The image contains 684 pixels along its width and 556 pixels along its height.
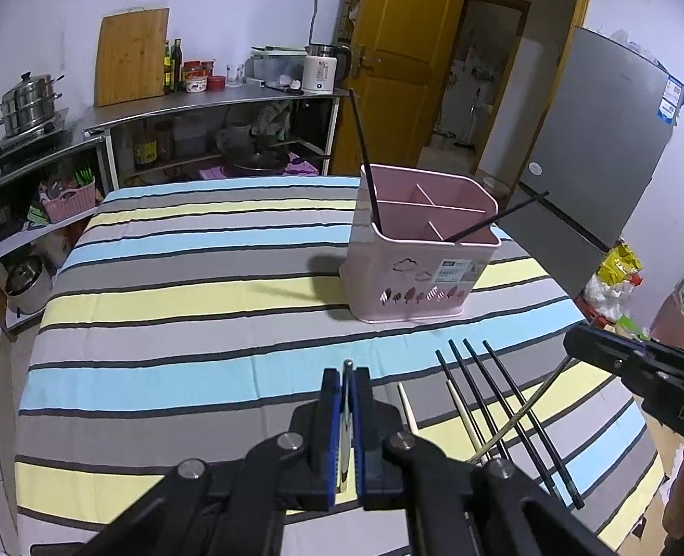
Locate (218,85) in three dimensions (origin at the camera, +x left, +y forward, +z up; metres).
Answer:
(0.563, 1.203, 0.892)

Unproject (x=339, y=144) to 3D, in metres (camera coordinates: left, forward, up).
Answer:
(0.013, 1.655, 0.731)

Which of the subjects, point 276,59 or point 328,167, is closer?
point 276,59

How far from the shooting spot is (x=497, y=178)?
2834 mm

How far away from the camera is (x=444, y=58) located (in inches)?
65.90

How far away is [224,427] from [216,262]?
205 mm

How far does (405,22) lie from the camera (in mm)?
1320

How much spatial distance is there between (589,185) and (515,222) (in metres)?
0.39

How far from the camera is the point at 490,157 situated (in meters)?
2.84

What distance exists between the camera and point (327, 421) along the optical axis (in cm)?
8.6

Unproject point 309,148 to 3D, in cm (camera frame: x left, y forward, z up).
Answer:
(17.1, 161.8, 69.5)

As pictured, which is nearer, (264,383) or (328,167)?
(264,383)

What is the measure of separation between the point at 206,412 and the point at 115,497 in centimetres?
11.7

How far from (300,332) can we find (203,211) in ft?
0.90

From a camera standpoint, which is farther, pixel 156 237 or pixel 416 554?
pixel 156 237

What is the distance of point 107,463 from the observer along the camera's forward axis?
0.581ft

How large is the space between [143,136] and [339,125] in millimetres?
987

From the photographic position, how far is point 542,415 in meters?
0.28

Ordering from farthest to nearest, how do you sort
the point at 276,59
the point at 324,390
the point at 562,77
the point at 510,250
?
1. the point at 276,59
2. the point at 562,77
3. the point at 510,250
4. the point at 324,390

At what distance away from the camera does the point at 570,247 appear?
1055mm

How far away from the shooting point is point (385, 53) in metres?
1.41

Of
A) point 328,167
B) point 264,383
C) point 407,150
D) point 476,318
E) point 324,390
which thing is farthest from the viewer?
point 407,150

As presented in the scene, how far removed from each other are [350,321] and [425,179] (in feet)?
0.60
